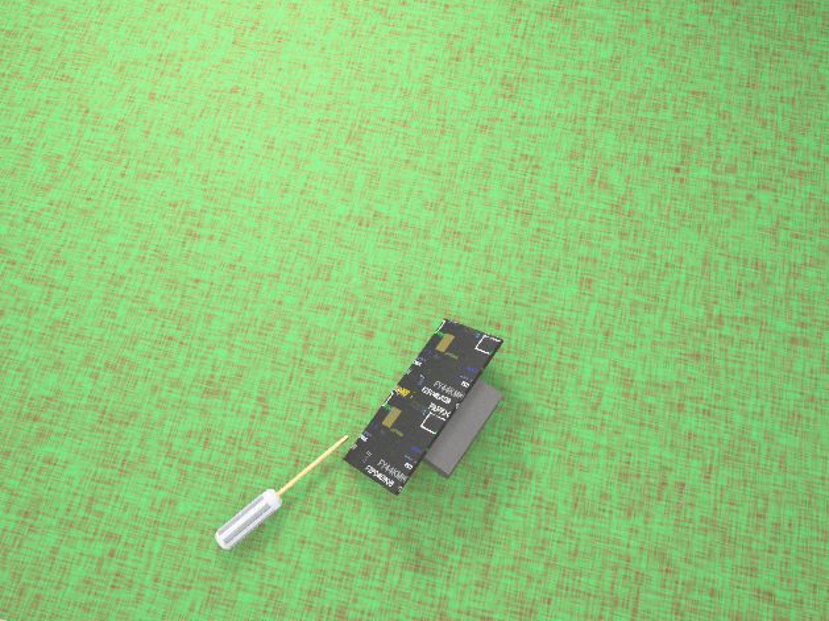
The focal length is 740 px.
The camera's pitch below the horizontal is 72°.
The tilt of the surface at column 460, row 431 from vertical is 90°.
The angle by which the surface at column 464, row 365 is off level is 39°.
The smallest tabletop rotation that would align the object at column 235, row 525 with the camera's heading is 52°.
